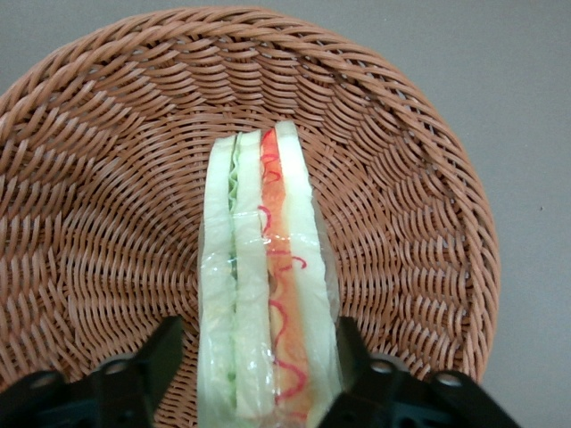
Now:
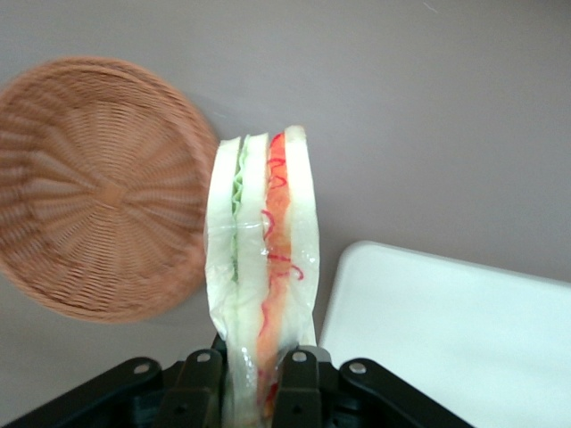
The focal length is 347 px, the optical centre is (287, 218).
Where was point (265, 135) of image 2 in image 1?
moved
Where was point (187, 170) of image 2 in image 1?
[378, 279]
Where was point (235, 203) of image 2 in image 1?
moved
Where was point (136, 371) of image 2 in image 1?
on the gripper
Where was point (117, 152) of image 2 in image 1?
hidden
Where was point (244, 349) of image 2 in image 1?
moved
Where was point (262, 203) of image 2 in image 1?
moved
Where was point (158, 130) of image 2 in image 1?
[352, 195]
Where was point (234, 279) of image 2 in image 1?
moved
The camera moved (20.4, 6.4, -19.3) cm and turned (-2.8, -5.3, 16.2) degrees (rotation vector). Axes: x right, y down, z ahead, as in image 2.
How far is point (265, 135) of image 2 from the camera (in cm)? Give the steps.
Match in image 1: it moved, so can't triangulate
Depth by eye: about 18.5 cm
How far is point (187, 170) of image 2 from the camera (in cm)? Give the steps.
Match in image 1: (378, 279)
Lens distortion: small
With the camera's turn undone = (378, 279) rotated by (2.8, 5.3, -16.2) degrees = (424, 230)
Disparity in x = 424 - 187 = 237 px
Pixels from centre = 424 - 287 = 137 px
Depth = (focal length * move right - pixels from centre * move ahead) / disparity = (347 * 20.4 - 137 * (-19.3)) / 237 = (7078.8 - (-2644.1)) / 237 = 9722.9 / 237 = 41.0 cm
